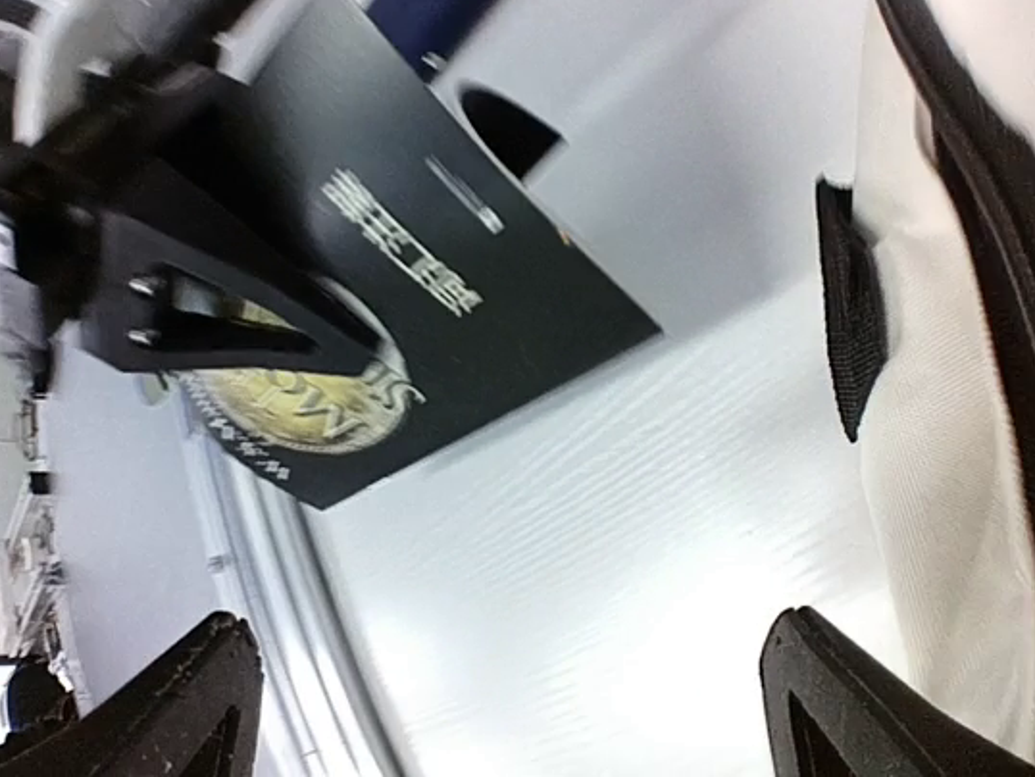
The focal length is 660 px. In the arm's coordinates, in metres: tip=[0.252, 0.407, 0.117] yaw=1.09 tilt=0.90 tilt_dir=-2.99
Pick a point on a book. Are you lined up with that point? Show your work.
Book: at (399, 297)
Going straight down, the gripper lands at: (755, 551)
Error right in the picture: about -0.058 m
Error up in the picture: about 0.069 m
Picture right, in the arm's axes = (cos(yaw), sin(yaw)) = (cos(1.09), sin(1.09)) = (0.462, 0.887)
Picture up, in the arm's axes = (-sin(yaw), cos(yaw)) = (-0.887, 0.462)
Move = error right * picture right + error up * picture up = -0.058 * (0.462, 0.887) + 0.069 * (-0.887, 0.462) = (-0.088, -0.020) m
New position = tip + move = (0.252, 0.407) + (-0.088, -0.020) = (0.164, 0.387) m
Length of the move = sqrt((-0.088)^2 + (-0.020)^2) = 0.090 m
Lined up (within 0.02 m)? 0.090 >= 0.02, so no
